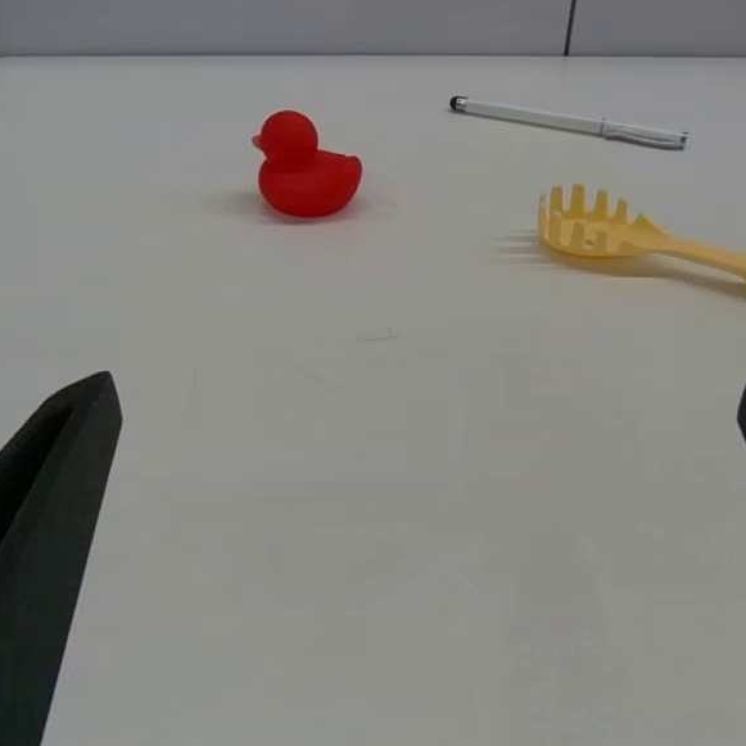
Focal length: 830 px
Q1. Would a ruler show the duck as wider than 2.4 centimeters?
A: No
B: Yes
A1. B

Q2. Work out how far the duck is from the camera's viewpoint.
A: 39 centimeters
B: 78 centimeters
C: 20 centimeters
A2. A

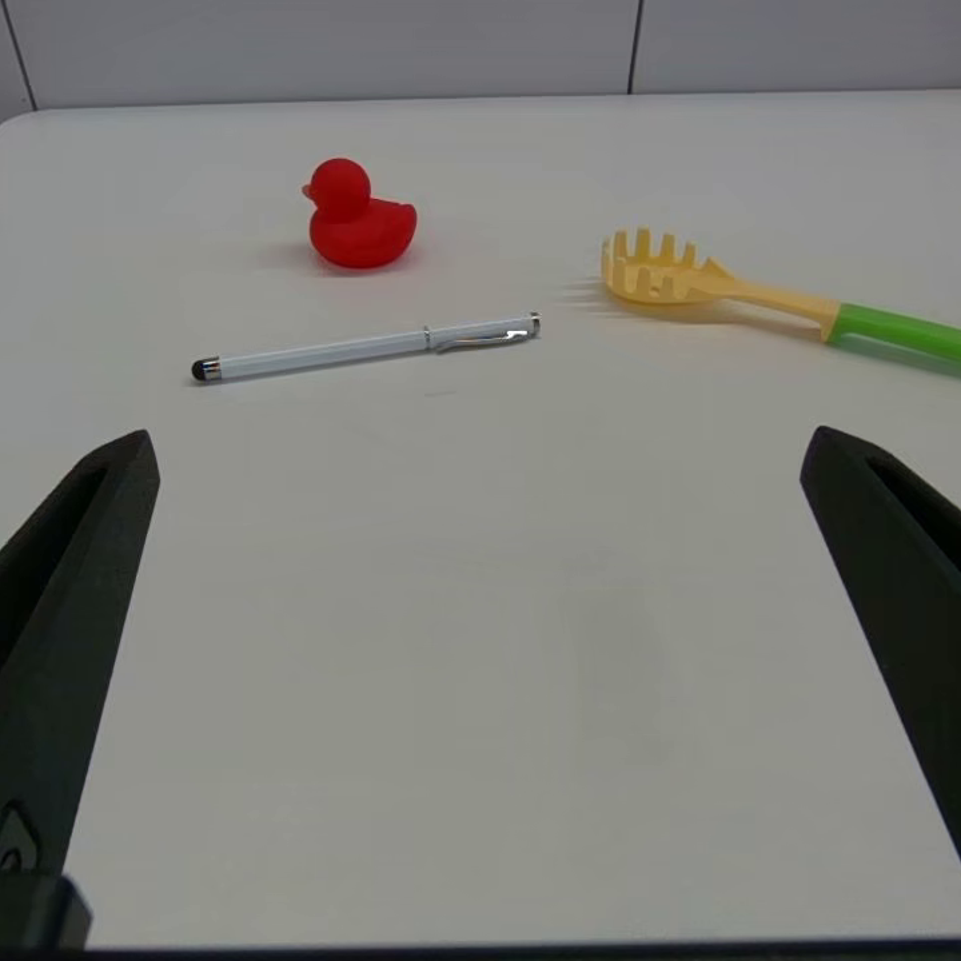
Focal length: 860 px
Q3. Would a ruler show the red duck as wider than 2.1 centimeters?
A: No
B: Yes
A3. B

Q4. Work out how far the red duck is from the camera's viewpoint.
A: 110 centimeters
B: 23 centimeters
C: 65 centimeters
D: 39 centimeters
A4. D

